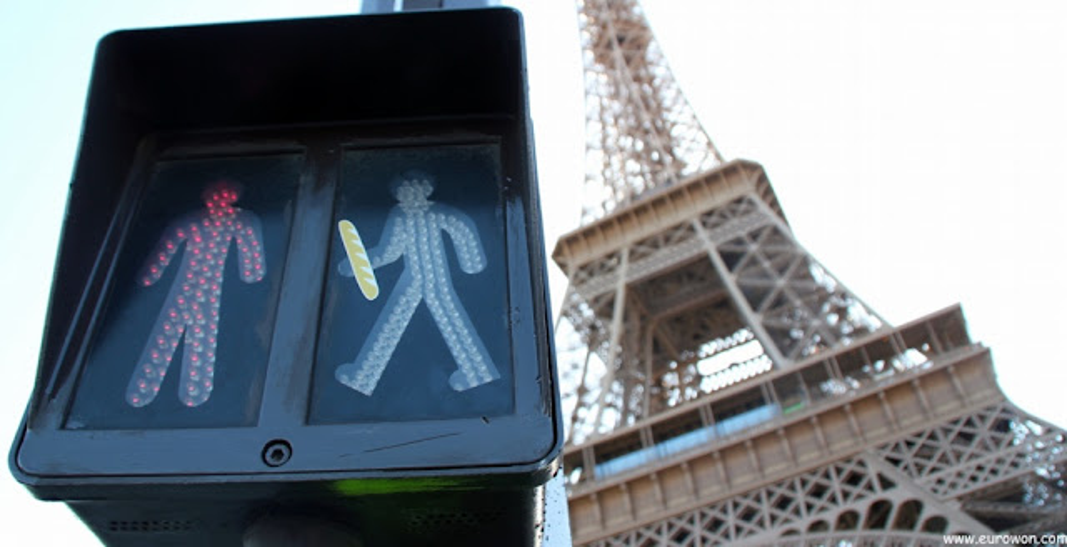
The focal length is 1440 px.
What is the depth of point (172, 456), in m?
0.959
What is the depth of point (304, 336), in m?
1.049
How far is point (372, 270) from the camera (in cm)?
109.7
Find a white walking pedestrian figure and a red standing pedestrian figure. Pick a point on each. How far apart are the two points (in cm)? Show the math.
White walking pedestrian figure: pixel (422, 284), depth ≈ 108.0 cm
Red standing pedestrian figure: pixel (195, 294), depth ≈ 108.7 cm
Difference across the image ≈ 17.2 cm
Depth difference = 108.7 − 108.0 = 0.7 cm
Distance = √(difference across the image² + depth difference²) = √(17.2² + 0.7²) = 17.2 cm
